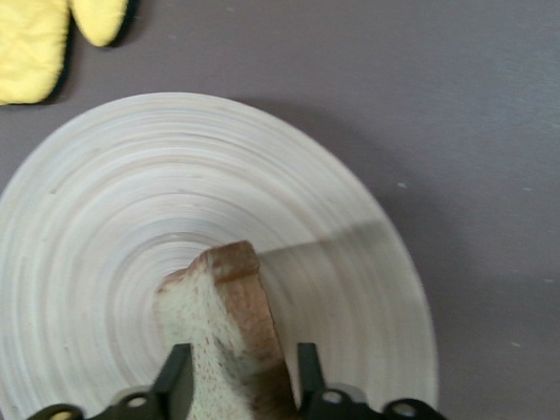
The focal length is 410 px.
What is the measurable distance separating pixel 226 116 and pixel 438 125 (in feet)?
0.385

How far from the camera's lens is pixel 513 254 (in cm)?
22.3

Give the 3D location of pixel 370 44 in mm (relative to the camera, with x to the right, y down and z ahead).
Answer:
(51, -94, 233)

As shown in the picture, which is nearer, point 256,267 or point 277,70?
point 256,267

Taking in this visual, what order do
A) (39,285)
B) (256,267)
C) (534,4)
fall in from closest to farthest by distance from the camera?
(256,267) → (534,4) → (39,285)

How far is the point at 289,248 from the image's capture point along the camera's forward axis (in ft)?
0.795

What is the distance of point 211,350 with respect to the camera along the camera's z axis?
0.155 m

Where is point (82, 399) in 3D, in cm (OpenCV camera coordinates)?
(-14.5, 13.9, 29.0)

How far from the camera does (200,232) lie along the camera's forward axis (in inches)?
10.13

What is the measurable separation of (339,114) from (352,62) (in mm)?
30

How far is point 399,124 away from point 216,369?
0.163 m

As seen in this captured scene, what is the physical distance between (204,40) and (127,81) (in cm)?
6.3

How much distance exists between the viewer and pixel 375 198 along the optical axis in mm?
241

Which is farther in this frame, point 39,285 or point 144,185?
point 39,285

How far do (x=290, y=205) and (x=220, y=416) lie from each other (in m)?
0.114

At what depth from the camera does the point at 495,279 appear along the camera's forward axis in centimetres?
22.6

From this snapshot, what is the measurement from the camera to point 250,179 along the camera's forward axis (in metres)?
0.234

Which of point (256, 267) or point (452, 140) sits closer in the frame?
point (256, 267)

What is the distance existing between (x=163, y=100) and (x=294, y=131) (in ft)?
0.257

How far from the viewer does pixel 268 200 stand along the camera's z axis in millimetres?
235

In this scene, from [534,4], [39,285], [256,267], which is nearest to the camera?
[256,267]

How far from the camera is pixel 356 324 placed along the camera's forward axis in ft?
0.789

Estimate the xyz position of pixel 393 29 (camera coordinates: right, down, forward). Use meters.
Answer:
(0.063, -0.101, 0.229)
